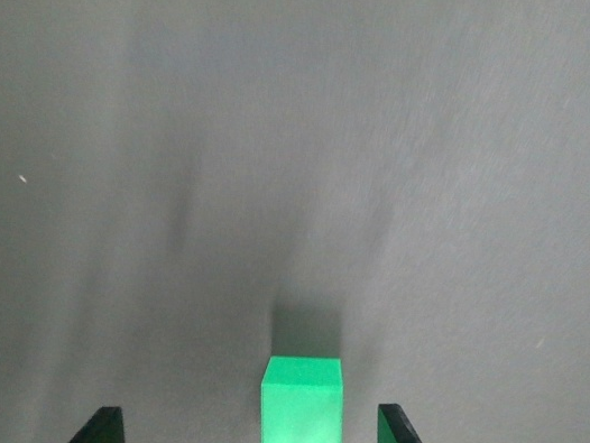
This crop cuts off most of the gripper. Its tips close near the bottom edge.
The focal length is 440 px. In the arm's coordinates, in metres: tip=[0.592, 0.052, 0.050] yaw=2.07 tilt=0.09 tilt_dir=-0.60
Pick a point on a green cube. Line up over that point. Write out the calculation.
Green cube: pixel (303, 407)
Where the gripper would land: (259, 409)
Gap right in the image ≈ 0.019 m
Gap up in the image ≈ 0.001 m
Image right, in the arm's axes = (cos(yaw), sin(yaw)) = (cos(2.07), sin(2.07)) = (-0.479, 0.878)
Image up, in the arm's axes = (-sin(yaw), cos(yaw)) = (-0.878, -0.479)
Move = gap right × image right + gap up × image up = 0.019 × (-0.479, 0.878) + 0.001 × (-0.878, -0.479) = (-0.010, 0.016) m
Target = tip + move = (0.592, 0.052) + (-0.010, 0.016) = (0.582, 0.068) m
Distance to move = √((-0.010)² + 0.016²) = 0.019 m
Lined up before moving (within 0.02 m)? 0.019 < 0.02, so yes
